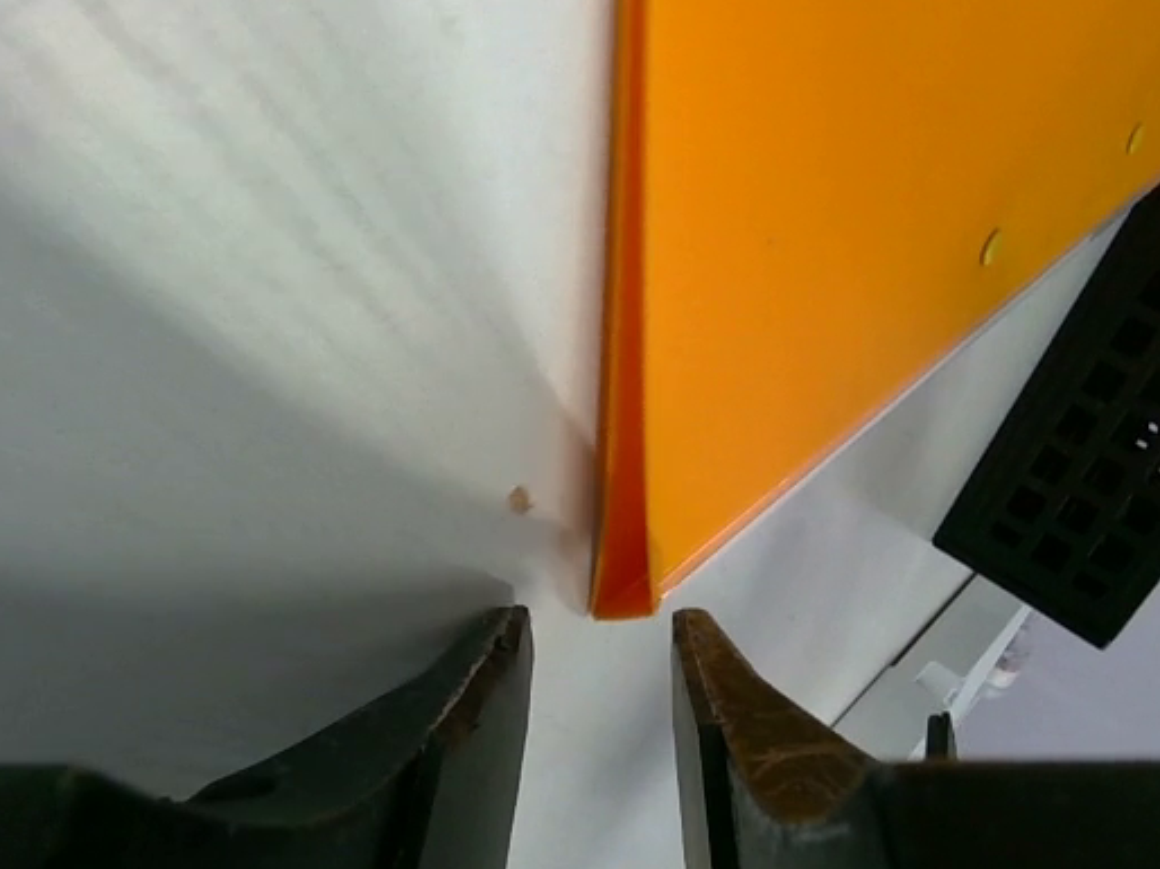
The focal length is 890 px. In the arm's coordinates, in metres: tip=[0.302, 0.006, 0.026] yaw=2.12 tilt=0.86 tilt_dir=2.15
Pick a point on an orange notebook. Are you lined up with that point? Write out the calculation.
Orange notebook: pixel (854, 156)
Where the gripper would land if lowered vertically: (545, 586)
Offset right in the picture ~ 0.071 m
Offset up in the picture ~ 0.053 m
Picture right, in the arm's axes = (cos(yaw), sin(yaw)) = (cos(2.12), sin(2.12)) = (-0.522, 0.853)
Picture up, in the arm's axes = (-sin(yaw), cos(yaw)) = (-0.853, -0.522)
Move = offset right * picture right + offset up * picture up = 0.071 * (-0.522, 0.853) + 0.053 * (-0.853, -0.522) = (-0.082, 0.033) m
Goal = tip + move = (0.302, 0.006) + (-0.082, 0.033) = (0.220, 0.039) m
Length of the move = sqrt((-0.082)**2 + 0.033**2) = 0.088 m
Lined up (within 0.02 m)? 0.088 >= 0.02, so no
